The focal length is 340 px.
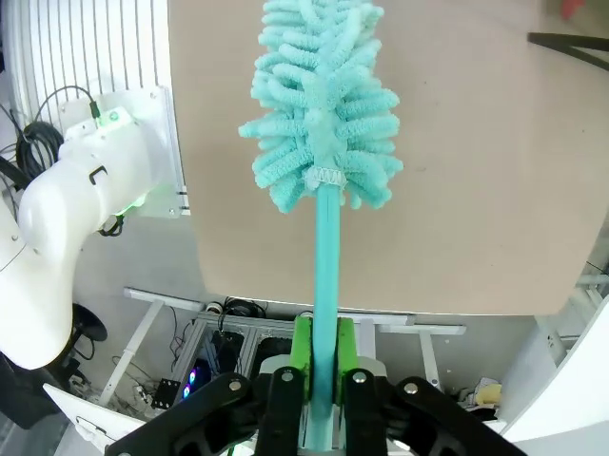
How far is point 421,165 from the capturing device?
36.9 centimetres

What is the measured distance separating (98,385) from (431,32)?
3.604m

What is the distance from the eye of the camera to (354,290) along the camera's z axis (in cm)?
47.6

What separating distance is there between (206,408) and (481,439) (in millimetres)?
78

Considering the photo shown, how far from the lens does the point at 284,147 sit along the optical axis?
138 millimetres

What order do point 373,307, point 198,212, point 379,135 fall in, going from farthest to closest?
point 373,307 → point 198,212 → point 379,135

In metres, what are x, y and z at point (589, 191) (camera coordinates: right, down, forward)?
(0.389, -0.060, 0.348)

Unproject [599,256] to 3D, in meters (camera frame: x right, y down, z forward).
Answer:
(1.573, 0.113, 1.327)

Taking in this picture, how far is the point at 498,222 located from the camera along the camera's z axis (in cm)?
39.3

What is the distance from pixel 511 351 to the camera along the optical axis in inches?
65.16

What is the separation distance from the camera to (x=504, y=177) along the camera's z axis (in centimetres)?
36.0

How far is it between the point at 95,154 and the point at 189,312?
5.236 ft

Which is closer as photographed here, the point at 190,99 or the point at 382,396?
the point at 382,396

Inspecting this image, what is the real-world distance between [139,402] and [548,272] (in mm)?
3300

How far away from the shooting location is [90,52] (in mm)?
456

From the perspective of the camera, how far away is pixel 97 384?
2.678 meters

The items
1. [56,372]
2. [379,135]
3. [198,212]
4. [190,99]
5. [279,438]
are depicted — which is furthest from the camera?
[56,372]

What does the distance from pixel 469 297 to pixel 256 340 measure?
129.0 cm

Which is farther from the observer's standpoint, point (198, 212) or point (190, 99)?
point (198, 212)

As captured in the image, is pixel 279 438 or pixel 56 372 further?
pixel 56 372

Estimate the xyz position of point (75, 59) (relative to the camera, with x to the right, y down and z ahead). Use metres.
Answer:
(-0.411, -0.319, 0.462)

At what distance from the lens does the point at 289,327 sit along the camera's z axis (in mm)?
1595

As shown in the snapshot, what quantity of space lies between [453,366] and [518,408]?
1.601 feet
